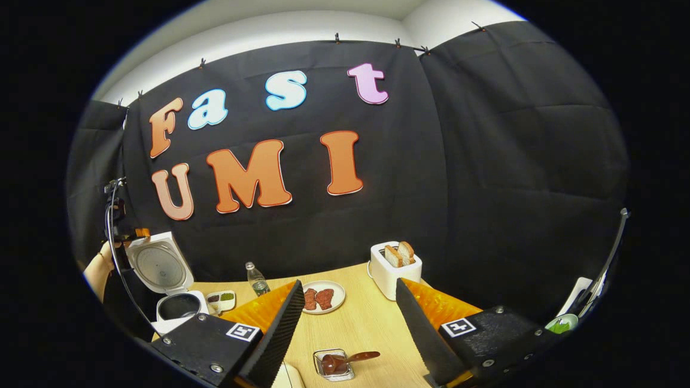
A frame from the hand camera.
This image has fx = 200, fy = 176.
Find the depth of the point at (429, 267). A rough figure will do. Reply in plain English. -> About 1020 millimeters from the camera.
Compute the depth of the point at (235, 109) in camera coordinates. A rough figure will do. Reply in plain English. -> Close to 668 millimeters.
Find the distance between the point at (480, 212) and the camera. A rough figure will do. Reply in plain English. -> 743 millimeters from the camera.
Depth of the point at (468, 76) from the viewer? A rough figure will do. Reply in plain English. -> I'd say 628 millimeters.
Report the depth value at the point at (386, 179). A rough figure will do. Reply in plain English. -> About 878 millimeters from the camera.
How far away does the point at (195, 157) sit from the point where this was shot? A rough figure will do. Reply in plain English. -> It's roughly 656 millimeters from the lens.
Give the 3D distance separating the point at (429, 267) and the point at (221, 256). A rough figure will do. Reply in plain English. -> That's roughly 1185 millimeters.
